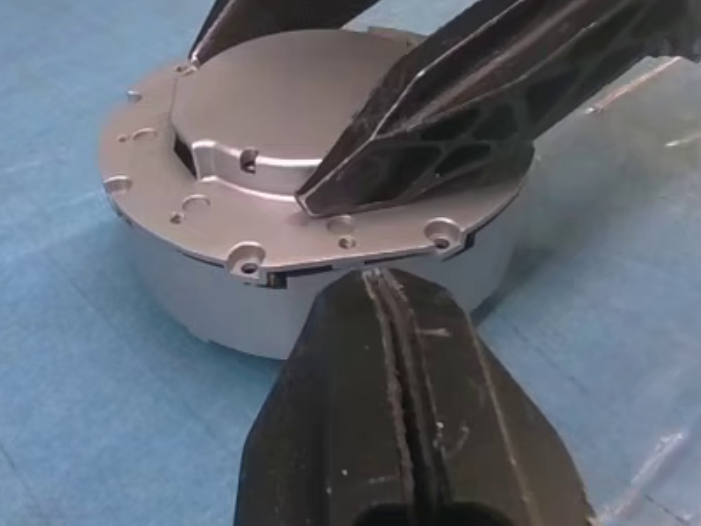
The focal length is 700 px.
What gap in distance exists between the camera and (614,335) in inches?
6.21

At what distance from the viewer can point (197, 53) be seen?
0.153 metres

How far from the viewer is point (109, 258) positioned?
175 millimetres

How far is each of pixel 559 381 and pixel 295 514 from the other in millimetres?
99

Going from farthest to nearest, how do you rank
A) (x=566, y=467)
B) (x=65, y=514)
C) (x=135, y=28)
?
(x=135, y=28), (x=65, y=514), (x=566, y=467)

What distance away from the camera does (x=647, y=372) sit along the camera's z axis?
15.0cm

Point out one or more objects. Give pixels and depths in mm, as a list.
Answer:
- round silver-grey motor housing (209, 305): 126 mm

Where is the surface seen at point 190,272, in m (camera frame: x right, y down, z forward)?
(-0.029, 0.002, 0.121)

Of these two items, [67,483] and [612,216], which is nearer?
[67,483]

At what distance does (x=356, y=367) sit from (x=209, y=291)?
57 mm

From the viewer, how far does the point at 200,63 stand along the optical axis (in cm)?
15.4

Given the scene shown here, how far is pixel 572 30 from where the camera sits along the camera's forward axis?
112mm

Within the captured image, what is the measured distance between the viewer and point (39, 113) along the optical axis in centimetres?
23.7

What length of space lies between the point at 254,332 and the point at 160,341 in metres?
0.037

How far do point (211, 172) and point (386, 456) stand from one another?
0.270 ft

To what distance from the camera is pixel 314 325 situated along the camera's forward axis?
3.23 inches

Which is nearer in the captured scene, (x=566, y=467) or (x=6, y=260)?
(x=566, y=467)

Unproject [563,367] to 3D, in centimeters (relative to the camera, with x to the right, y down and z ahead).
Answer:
(4.5, 2.2, 15.1)
